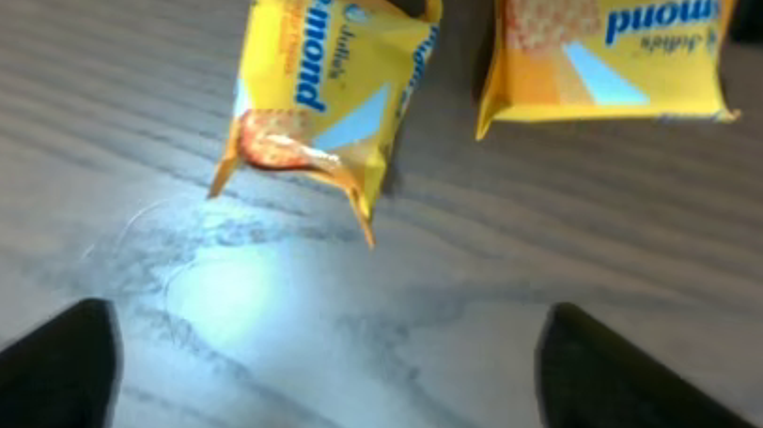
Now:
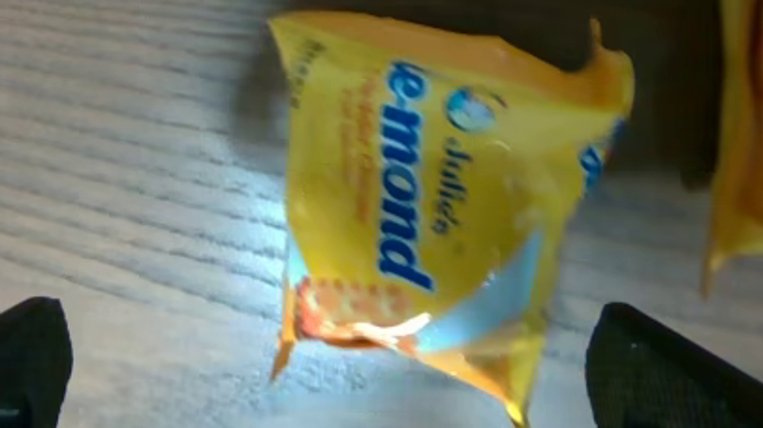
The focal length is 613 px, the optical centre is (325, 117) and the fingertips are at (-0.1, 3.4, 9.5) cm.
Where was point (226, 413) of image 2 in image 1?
[153, 265]
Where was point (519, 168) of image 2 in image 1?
[380, 45]
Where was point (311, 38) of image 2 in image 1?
out of view
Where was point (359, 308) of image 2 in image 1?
[281, 124]
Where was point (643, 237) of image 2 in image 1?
[450, 135]
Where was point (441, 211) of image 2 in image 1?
[335, 65]
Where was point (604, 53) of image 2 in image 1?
out of view
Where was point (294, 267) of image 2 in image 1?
[241, 104]
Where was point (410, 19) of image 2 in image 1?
out of view
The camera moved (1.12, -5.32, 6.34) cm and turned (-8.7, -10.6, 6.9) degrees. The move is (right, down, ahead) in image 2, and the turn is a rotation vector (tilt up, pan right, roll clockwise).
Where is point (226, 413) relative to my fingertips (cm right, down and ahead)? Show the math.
Same point in image 1: (153, 265)
Lens distortion: small
Corrected for the turn = (153, 265) rotated by (8.7, 10.6, -6.9) degrees = (286, 178)
Parallax in y = 178 - 413 = -235 px
Pixels from centre = 178 - 117 = 61 px
Depth = (focal length · move down - pixels from centre · move ahead) / parallax = (613 · (-5.32) - 61 · 6.34) / (-235) = (-3261.16 - 386.74) / (-235) = -3647.9 / (-235) = 15.5 cm
Right of the camera = (x - centre x) · depth / focal length = (226 - 325) · 15.5 / 613 = -2.5 cm
Down from the camera = (y - centre y) · depth / focal length = (413 - 117) · 15.5 / 613 = 7.5 cm
Offset = (right, down, depth) - fingertips = (-2.5, 7.5, 15.5) - (-0.1, 3.4, 9.5) = (-2.4, 4.1, 6.0) cm
Is that point where the fingertips would close? no
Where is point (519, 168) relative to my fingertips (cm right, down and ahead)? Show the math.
Same point in image 1: (380, 45)
Lens distortion: small
Corrected for the turn = (380, 45) rotated by (8.7, 10.6, -6.9) degrees = (486, -70)
Parallax in y = -70 - 168 = -238 px
Pixels from centre = -70 - 117 = -187 px
Depth = (focal length · move down - pixels from centre · move ahead) / parallax = (613 · (-5.32) - (-187) · 6.34) / (-238) = (-3261.16 - (-1185.58)) / (-238) = -2075.58 / (-238) = 8.7 cm
Right of the camera = (x - centre x) · depth / focal length = (519 - 325) · 8.7 / 613 = 2.8 cm
Down from the camera = (y - centre y) · depth / focal length = (168 - 117) · 8.7 / 613 = 0.7 cm
Offset = (right, down, depth) - fingertips = (2.8, 0.7, 8.7) - (-0.1, 3.4, 9.5) = (2.9, -2.7, -0.8) cm
Is that point where the fingertips would close? no
